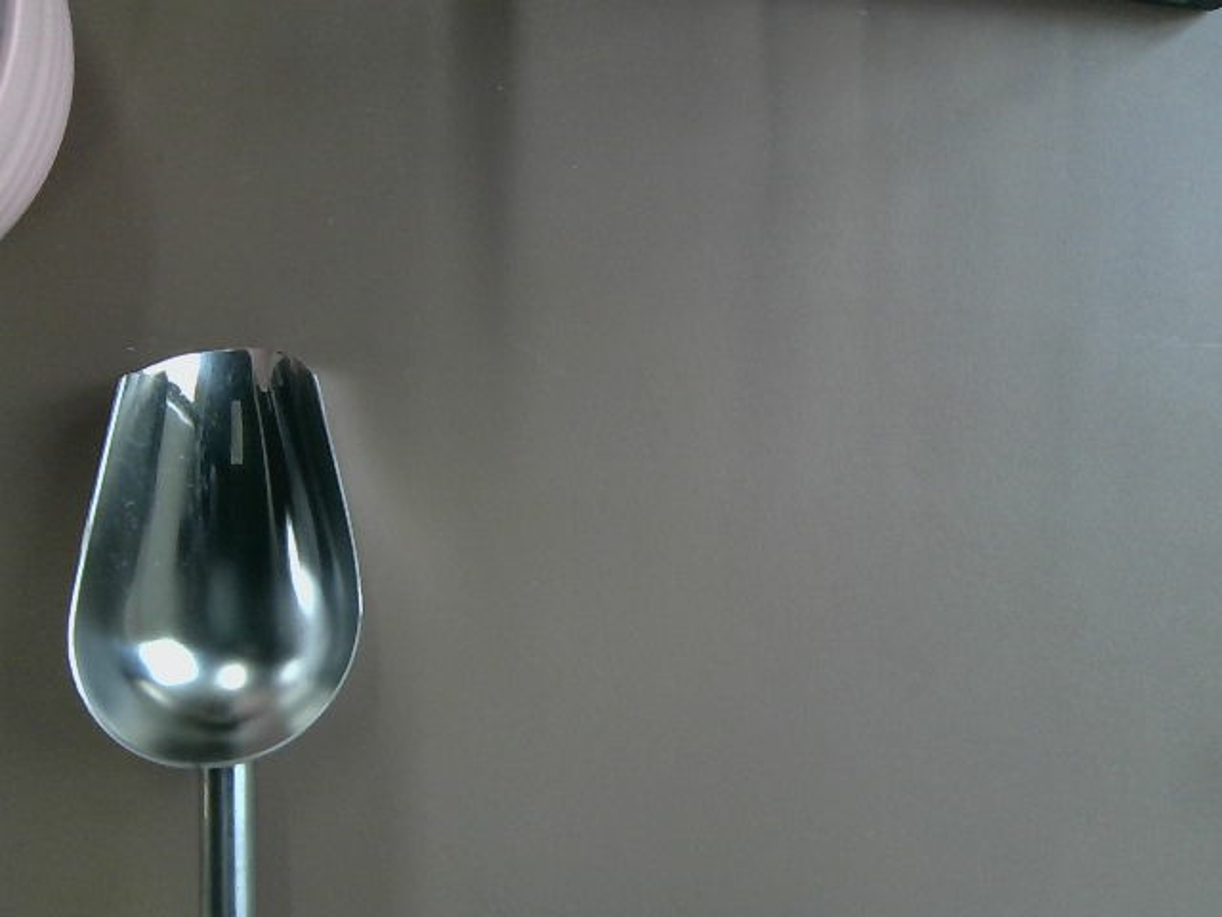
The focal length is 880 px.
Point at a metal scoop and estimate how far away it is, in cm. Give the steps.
Pixel: (214, 621)
Endpoints: (73, 603), (351, 654)
Span in pixels = sqrt((351 - 73)**2 + (654 - 603)**2) = 283 px
Physical span ~ 9.7 cm
Distance = focal length * physical span / span in pixels = 880 * 9.7 / 283 = 30.2 cm
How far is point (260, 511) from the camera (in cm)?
32.5
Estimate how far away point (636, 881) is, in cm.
36.7
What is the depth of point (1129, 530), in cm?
38.4
